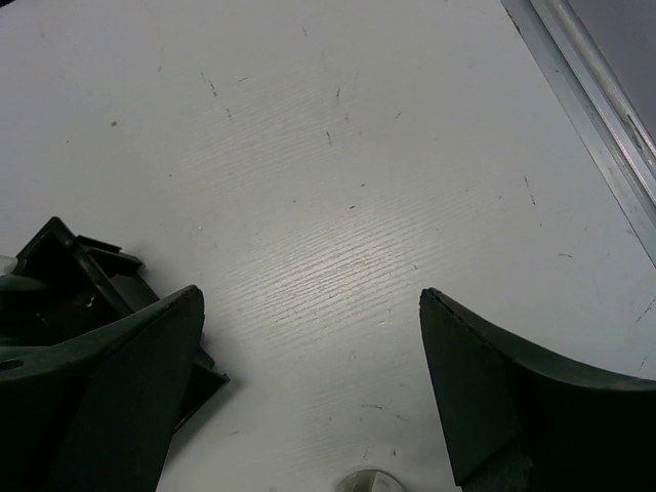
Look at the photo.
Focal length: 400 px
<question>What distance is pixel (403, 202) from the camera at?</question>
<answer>~337 mm</answer>
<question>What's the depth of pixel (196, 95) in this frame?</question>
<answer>~398 mm</answer>
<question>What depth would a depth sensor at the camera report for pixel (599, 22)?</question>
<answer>~356 mm</answer>
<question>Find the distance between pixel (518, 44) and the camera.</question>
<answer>~346 mm</answer>
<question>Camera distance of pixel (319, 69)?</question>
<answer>~378 mm</answer>
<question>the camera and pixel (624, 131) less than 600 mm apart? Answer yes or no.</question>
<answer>yes</answer>
